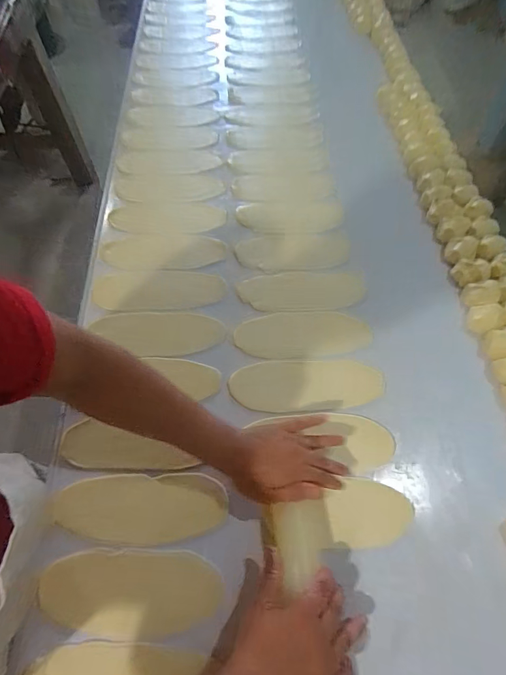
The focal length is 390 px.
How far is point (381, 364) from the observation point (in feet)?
2.163

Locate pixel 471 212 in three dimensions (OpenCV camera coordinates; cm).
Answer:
(43.6, -24.8, 82.5)

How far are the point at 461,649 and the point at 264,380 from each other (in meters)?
0.411

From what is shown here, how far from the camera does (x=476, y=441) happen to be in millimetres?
583

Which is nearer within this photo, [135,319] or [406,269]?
[135,319]

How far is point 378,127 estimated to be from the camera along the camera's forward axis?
0.986 meters

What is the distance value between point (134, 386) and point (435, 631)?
468mm

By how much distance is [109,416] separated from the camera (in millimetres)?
442

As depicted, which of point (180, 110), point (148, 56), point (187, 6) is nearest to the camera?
point (180, 110)

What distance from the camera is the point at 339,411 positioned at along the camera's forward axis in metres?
0.601

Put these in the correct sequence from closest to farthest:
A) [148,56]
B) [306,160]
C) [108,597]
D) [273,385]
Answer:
[108,597], [273,385], [306,160], [148,56]

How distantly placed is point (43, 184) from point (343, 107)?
1.833m

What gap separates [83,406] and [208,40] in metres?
1.310

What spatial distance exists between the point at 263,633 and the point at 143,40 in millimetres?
1543

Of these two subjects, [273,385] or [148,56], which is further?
[148,56]

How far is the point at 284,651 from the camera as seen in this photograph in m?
0.383

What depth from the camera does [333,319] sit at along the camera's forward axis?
702 millimetres

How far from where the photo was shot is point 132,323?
26.65 inches

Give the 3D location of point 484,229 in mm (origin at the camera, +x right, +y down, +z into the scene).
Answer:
(446, -206, 794)

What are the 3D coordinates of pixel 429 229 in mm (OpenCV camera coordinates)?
(354, -216, 822)

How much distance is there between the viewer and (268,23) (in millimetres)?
1344

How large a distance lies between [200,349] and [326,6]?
1.372m

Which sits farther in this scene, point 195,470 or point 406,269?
point 406,269
